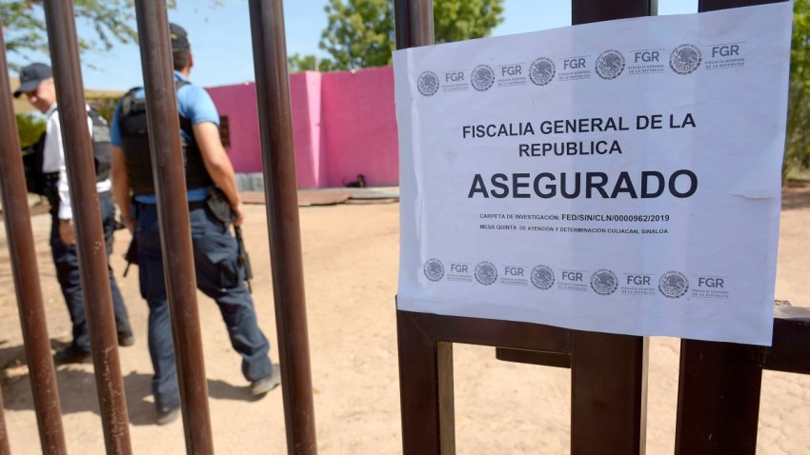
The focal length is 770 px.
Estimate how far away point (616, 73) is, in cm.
166.4
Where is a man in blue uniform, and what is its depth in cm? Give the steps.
Pixel: (205, 229)
Edge pixels: (171, 24), (251, 392)
Apparent size = √((251 - 171)² + (392 - 24)²) = 377 px
True size ≈ 175.3 cm
Depth = focal length · true size / apparent size = 770 · 175.3 / 377 = 358.0 cm
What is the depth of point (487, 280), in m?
1.78
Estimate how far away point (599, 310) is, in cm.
173.4
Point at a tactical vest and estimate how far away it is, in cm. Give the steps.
Pixel: (142, 146)
Edge pixels: (121, 98), (193, 187)
Apparent size = √((193 - 121)² + (187 - 98)²) = 114 px
True size ≈ 52.7 cm
Depth = focal length · true size / apparent size = 770 · 52.7 / 114 = 356.0 cm
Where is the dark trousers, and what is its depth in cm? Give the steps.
Pixel: (212, 283)
Edge pixels: (152, 205), (248, 380)
Apparent size = √((248 - 152)² + (380 - 205)²) = 200 px
True size ≈ 93.8 cm
Depth = focal length · true size / apparent size = 770 · 93.8 / 200 = 361.1 cm
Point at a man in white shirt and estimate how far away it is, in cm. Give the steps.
Pixel: (63, 211)
Edge pixels: (46, 66), (89, 360)
Apparent size = √((89 - 46)² + (360 - 66)²) = 297 px
True size ≈ 158.0 cm
Depth = focal length · true size / apparent size = 770 · 158.0 / 297 = 409.6 cm
